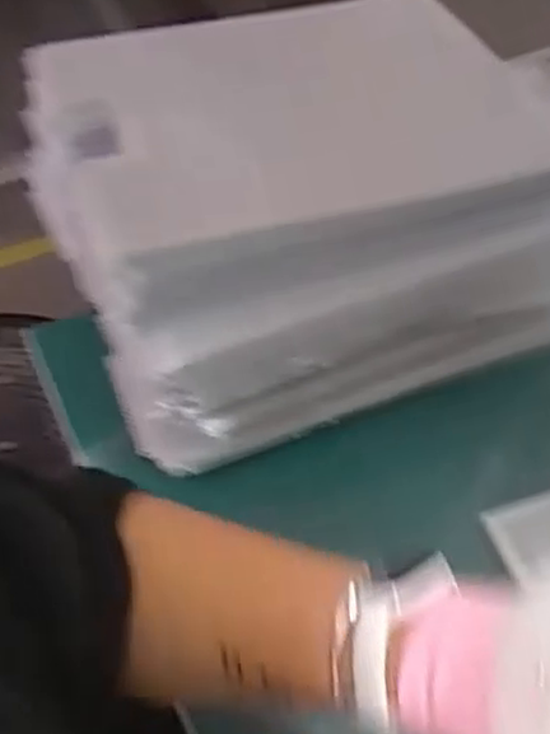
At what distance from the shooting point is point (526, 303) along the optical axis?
0.673 m

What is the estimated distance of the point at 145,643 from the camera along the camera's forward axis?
16.88 inches

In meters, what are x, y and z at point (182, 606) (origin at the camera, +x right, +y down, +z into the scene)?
(-0.041, 0.108, 0.428)

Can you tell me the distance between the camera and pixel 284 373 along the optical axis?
2.021 ft

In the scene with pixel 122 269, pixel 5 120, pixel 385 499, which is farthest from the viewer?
pixel 5 120

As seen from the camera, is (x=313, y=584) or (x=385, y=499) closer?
(x=313, y=584)

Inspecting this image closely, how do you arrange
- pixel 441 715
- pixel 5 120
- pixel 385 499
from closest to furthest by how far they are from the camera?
pixel 441 715 → pixel 385 499 → pixel 5 120

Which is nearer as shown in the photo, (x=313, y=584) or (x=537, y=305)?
(x=313, y=584)

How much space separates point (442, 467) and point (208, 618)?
0.346 meters

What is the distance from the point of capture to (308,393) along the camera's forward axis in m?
0.643

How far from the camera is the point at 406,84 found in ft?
2.230

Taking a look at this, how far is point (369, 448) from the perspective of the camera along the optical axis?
2.268ft

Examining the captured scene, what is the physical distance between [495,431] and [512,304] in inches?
4.70

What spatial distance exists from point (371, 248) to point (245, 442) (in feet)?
0.526

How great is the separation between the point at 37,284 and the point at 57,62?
1.111 m

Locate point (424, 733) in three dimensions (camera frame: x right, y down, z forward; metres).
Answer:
(0.058, 0.141, 0.359)

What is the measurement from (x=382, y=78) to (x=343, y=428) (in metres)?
0.264

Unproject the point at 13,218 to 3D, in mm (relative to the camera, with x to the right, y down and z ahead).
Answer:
(-512, -295, 1837)

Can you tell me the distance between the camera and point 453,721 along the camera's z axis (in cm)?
35.0

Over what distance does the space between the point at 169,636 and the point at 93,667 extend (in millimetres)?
37

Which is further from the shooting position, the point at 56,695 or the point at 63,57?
the point at 63,57

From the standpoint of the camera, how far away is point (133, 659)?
1.411 ft

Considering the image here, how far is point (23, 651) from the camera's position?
42.2 cm
